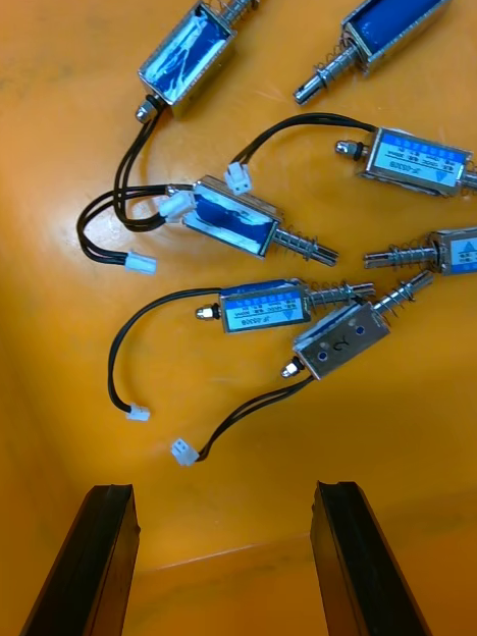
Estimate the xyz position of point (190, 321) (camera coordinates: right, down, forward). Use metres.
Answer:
(-0.018, 0.001, 0.152)

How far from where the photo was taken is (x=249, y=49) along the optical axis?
0.132 metres

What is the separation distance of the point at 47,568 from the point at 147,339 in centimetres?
9.5

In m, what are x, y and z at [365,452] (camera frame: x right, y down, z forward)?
(0.050, 0.053, 0.160)

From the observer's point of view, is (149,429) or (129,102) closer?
(129,102)

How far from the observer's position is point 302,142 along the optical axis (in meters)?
0.136

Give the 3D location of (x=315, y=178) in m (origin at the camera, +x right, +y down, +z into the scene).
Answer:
(0.027, -0.048, 0.139)

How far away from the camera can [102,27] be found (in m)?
0.133

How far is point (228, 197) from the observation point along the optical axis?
12.5cm

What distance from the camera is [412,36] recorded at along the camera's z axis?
0.120 m

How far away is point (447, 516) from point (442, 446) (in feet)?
0.085

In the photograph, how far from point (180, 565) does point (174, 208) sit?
0.515 feet

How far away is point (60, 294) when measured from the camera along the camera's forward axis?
6.03 inches

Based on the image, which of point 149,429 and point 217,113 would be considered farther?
point 149,429

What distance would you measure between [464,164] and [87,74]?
0.129 metres

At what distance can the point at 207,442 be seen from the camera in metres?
0.156

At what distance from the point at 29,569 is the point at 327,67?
20.2 cm

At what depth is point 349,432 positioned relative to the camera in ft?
0.520

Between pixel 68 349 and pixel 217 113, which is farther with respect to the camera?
pixel 68 349

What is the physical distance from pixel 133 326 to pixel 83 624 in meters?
0.101

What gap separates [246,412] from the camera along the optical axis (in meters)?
0.156
